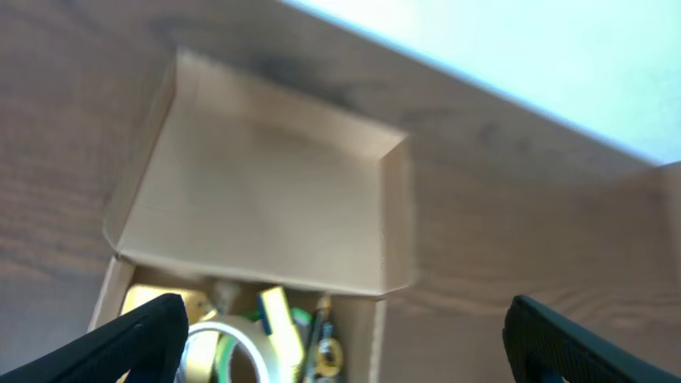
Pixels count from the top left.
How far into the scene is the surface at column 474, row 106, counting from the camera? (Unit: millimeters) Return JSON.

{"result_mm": 537}

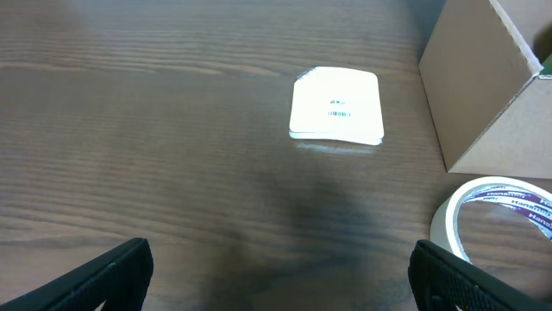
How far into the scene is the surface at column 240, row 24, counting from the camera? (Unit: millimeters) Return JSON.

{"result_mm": 348}

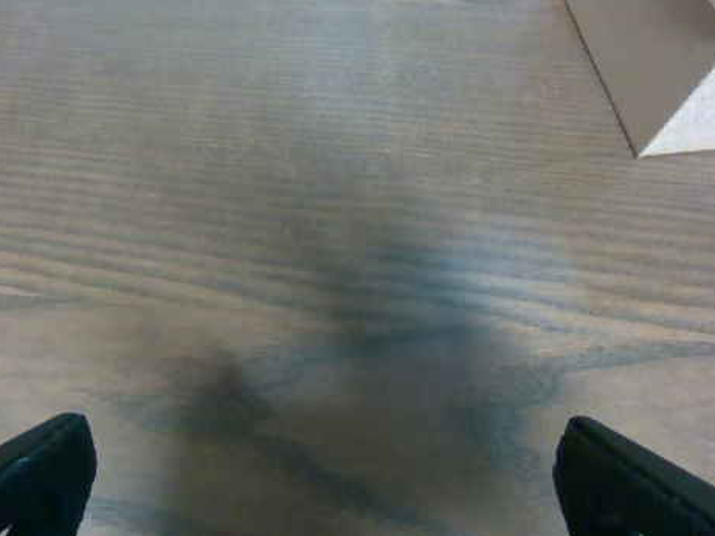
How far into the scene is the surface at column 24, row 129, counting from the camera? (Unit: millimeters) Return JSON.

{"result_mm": 220}

